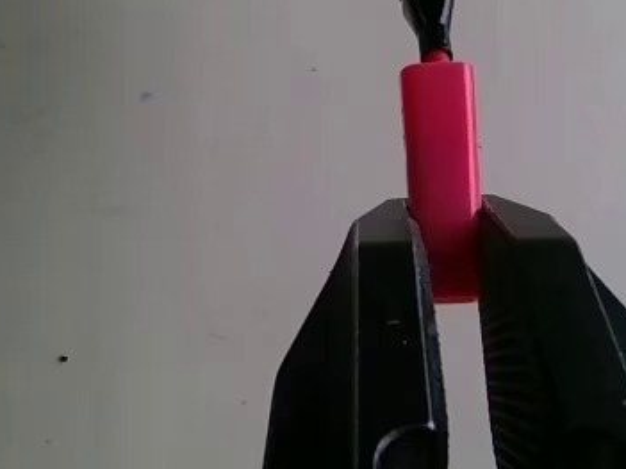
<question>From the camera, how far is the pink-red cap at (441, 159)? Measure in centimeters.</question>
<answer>About 9.7 cm from the camera.</answer>
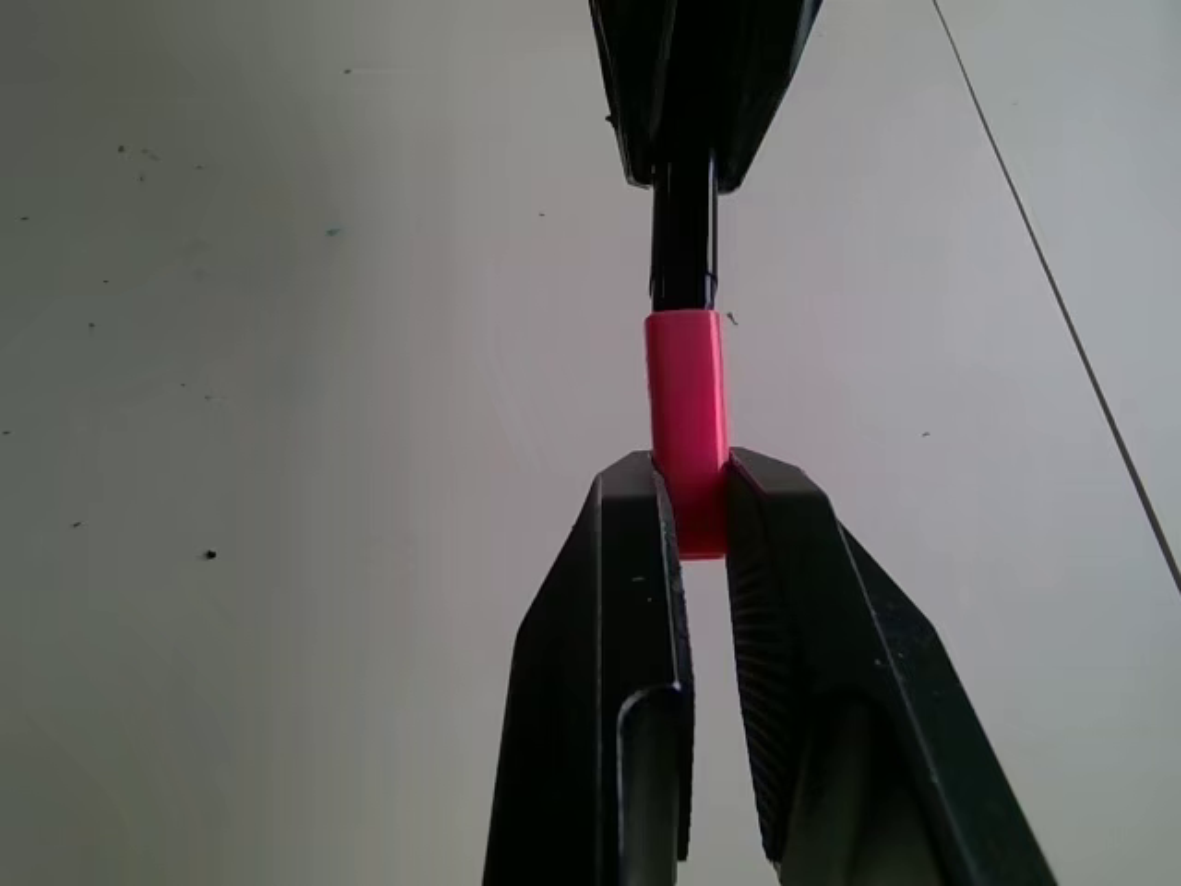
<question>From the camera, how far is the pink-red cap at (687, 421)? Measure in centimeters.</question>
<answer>About 9.7 cm from the camera.</answer>
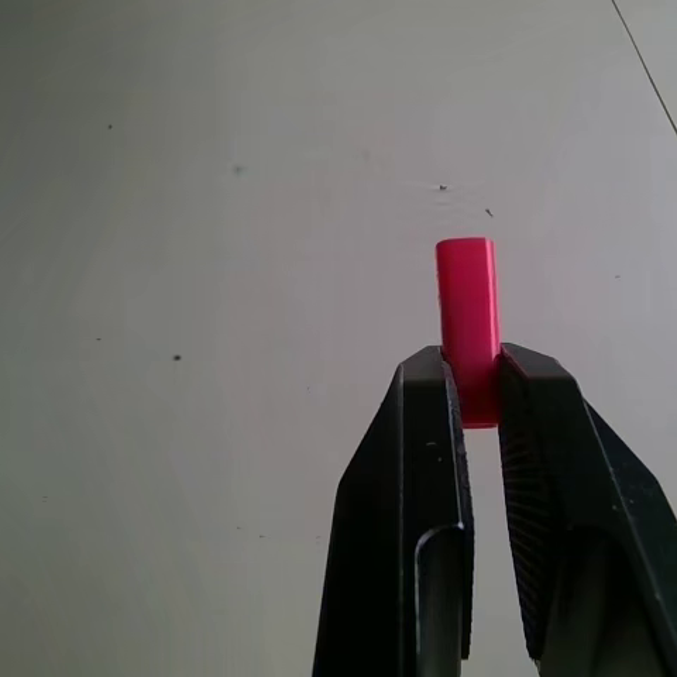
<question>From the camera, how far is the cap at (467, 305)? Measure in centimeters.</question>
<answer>About 9.6 cm from the camera.</answer>
